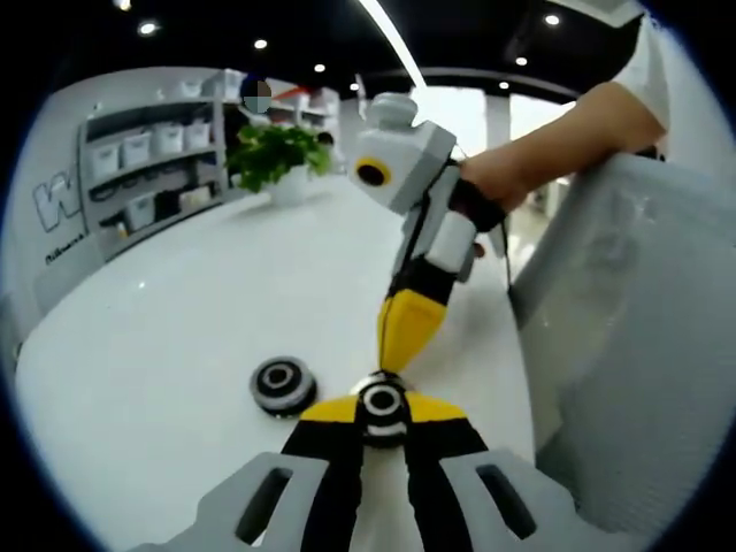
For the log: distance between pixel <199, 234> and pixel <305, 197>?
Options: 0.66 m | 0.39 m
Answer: 0.39 m
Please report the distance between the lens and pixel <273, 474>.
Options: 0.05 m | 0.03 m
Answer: 0.05 m
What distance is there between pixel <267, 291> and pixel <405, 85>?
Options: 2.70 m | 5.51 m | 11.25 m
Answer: 5.51 m
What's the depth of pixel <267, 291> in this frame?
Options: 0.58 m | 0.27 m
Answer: 0.27 m
